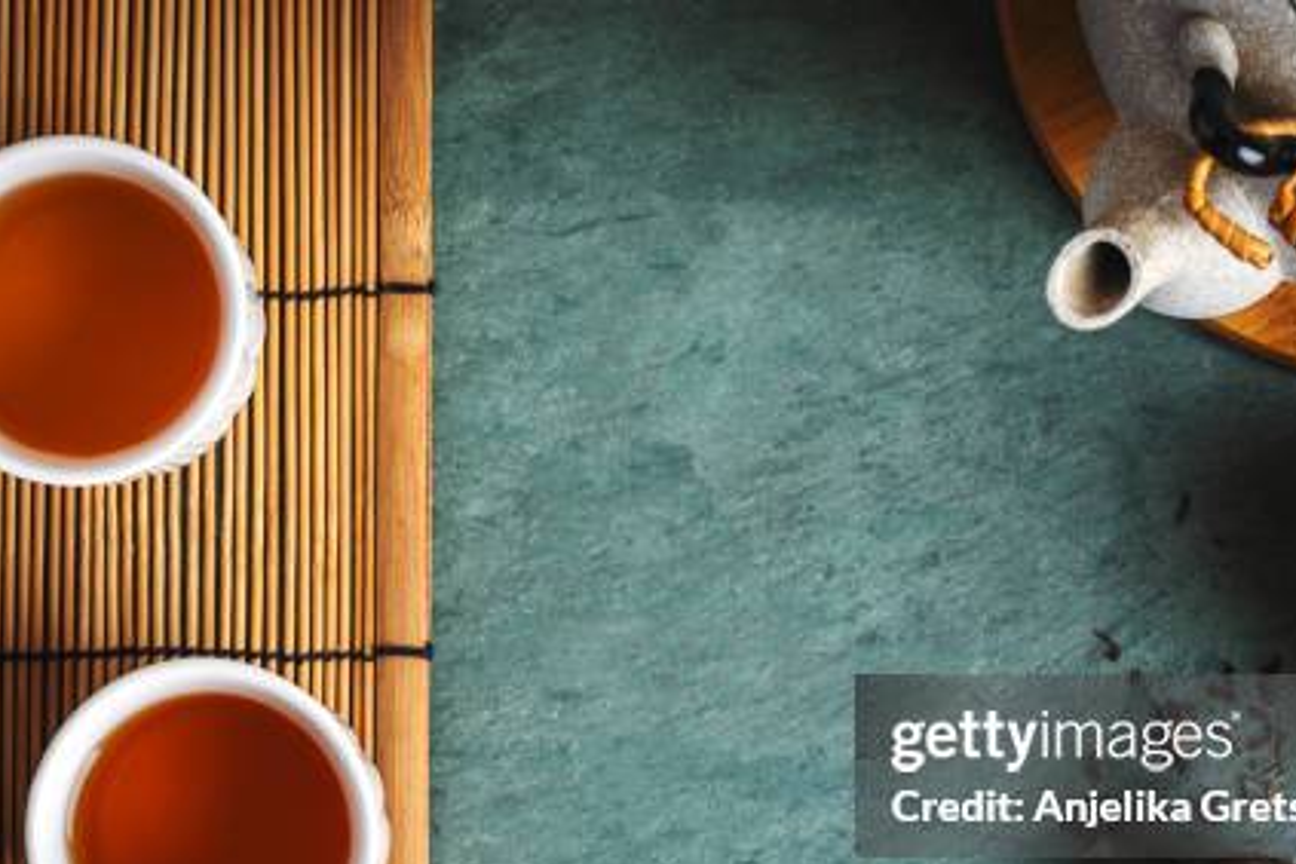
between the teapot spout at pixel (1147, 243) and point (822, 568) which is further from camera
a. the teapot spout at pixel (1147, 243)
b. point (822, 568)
b
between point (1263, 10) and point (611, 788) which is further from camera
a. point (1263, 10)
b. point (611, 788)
b
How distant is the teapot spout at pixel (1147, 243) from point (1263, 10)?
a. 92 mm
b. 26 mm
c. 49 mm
c
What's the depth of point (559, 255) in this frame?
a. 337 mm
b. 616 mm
b
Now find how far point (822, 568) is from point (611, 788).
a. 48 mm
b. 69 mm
b
